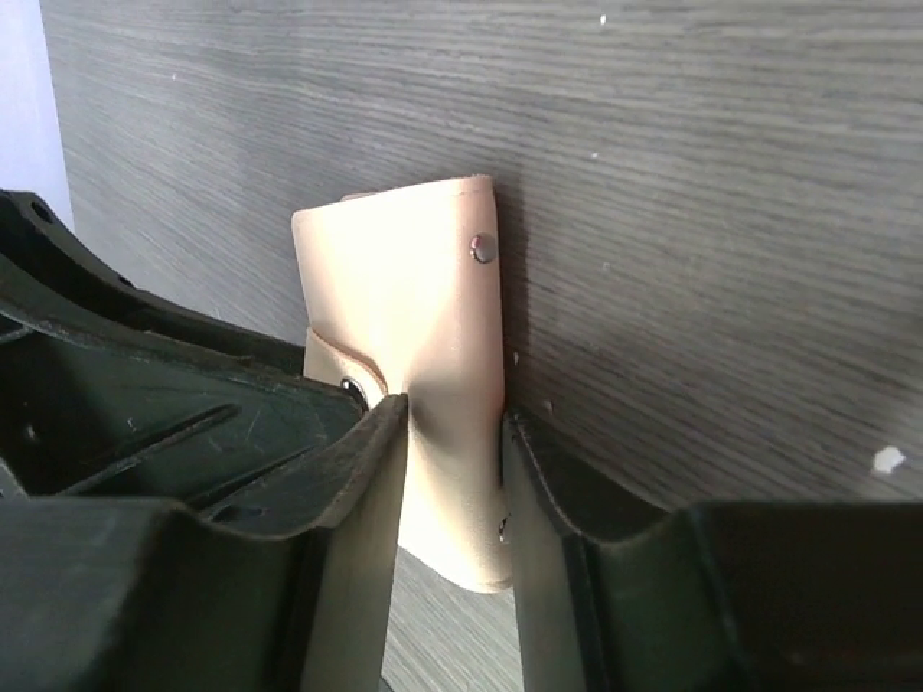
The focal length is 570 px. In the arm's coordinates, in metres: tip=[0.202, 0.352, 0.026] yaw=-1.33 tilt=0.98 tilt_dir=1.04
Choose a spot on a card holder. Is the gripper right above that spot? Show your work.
Card holder: at (411, 309)
Going straight down, the gripper lands at: (453, 413)
Offset right in the image: about -0.008 m
Offset up in the image: about 0.028 m
Image right, in the arm's axes = (cos(yaw), sin(yaw)) = (cos(-1.33), sin(-1.33)) = (0.238, -0.971)
Image up, in the arm's axes = (-sin(yaw), cos(yaw)) = (0.971, 0.238)
Move = offset right * image right + offset up * image up = -0.008 * (0.238, -0.971) + 0.028 * (0.971, 0.238) = (0.025, 0.014) m
Target = tip + move = (0.202, 0.352) + (0.025, 0.014) = (0.227, 0.366) m
Length of the move = sqrt(0.025^2 + 0.014^2) = 0.029 m
Lined up (within 0.02 m)? 0.029 >= 0.02, so no
